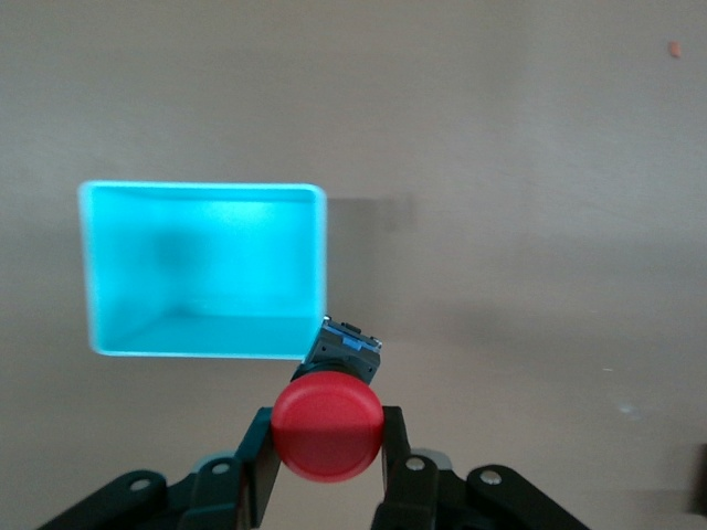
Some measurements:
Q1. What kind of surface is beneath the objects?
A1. It is a plain, smooth greyish surface with a slight sheen.

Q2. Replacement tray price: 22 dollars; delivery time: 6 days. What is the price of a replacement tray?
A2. A replacement tray costs 22 dollars.

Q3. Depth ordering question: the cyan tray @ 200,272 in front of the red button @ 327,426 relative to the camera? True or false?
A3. False

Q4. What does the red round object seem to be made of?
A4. It seems to be made of plastic.

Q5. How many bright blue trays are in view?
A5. Just one.

